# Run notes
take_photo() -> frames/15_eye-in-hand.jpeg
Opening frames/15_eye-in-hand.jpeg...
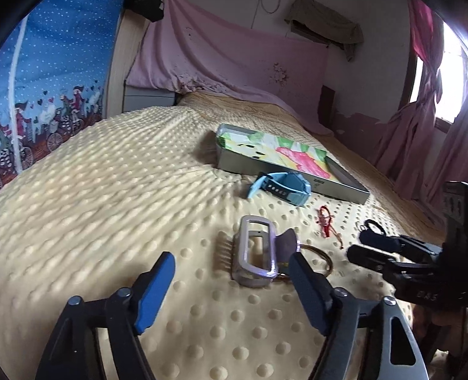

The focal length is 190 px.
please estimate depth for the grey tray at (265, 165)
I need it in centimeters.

29.7 cm

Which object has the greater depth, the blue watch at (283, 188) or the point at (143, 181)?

the blue watch at (283, 188)

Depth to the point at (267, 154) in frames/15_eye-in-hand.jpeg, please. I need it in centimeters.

44.4 cm

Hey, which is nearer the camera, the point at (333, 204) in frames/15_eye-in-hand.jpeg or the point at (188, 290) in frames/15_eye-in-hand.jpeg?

the point at (188, 290) in frames/15_eye-in-hand.jpeg

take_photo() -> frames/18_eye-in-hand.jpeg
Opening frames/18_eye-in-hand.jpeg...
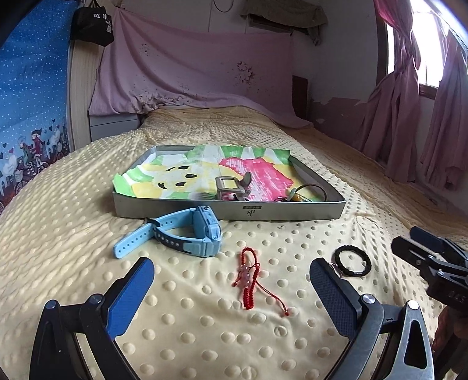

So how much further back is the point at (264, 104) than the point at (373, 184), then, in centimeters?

94.6 cm

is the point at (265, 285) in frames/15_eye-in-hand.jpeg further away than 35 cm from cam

no

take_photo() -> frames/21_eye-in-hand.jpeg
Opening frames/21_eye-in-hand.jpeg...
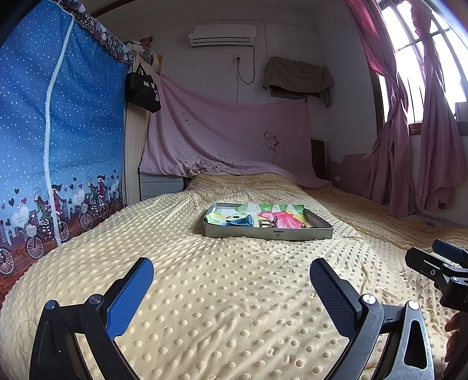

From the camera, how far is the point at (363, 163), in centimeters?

129.9 cm

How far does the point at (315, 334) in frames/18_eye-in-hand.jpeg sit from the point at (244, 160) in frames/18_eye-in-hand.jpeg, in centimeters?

38.5 cm

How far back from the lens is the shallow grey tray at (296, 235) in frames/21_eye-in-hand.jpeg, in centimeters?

44.7 cm

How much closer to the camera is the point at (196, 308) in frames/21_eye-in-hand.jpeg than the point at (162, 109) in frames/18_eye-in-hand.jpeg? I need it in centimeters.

94.5 cm

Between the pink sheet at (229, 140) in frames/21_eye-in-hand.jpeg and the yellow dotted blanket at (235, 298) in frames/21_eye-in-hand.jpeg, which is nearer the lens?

the yellow dotted blanket

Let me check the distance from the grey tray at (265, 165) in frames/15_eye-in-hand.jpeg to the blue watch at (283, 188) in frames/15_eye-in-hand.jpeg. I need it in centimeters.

5.8 cm

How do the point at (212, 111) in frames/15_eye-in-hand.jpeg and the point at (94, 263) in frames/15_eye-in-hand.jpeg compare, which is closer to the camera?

the point at (94, 263) in frames/15_eye-in-hand.jpeg

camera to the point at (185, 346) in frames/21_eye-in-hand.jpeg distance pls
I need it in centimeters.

14.4 cm

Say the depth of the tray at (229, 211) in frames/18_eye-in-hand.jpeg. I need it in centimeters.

23.0 cm

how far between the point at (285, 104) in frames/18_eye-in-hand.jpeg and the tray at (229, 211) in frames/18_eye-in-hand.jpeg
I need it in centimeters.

167.7 cm

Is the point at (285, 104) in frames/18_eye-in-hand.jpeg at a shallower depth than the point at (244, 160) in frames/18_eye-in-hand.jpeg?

no

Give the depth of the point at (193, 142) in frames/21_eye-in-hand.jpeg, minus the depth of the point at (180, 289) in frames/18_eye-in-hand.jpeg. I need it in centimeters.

159.5 cm

